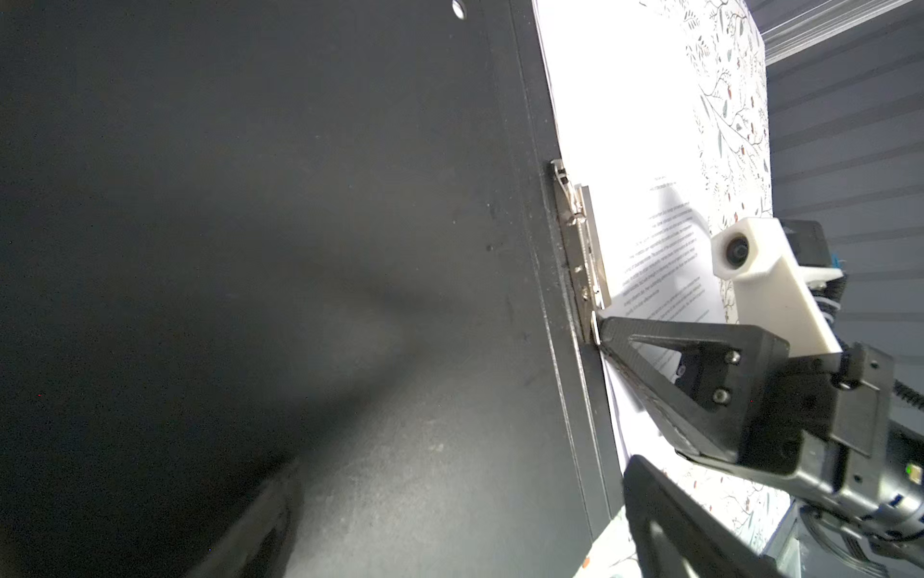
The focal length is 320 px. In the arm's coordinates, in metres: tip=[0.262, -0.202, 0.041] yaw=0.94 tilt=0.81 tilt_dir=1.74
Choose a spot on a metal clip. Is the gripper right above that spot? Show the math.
Metal clip: at (572, 195)
Going straight down, the gripper lands at: (412, 447)
Gap right in the picture ≈ 0.095 m
Gap up in the picture ≈ 0.105 m
Picture right, in the arm's axes = (cos(yaw), sin(yaw)) = (cos(0.94), sin(0.94)) = (0.590, 0.808)
Picture up, in the arm's axes = (-sin(yaw), cos(yaw)) = (-0.808, 0.590)
Move = gap right × picture right + gap up × picture up = 0.095 × (0.590, 0.808) + 0.105 × (-0.808, 0.590) = (-0.029, 0.139) m
Goal = tip + move = (0.262, -0.202) + (-0.029, 0.139) = (0.233, -0.063) m
Length of the move = √((-0.029)² + 0.139²) = 0.142 m
Lined up (within 0.02 m)? 0.142 ≥ 0.02, so no
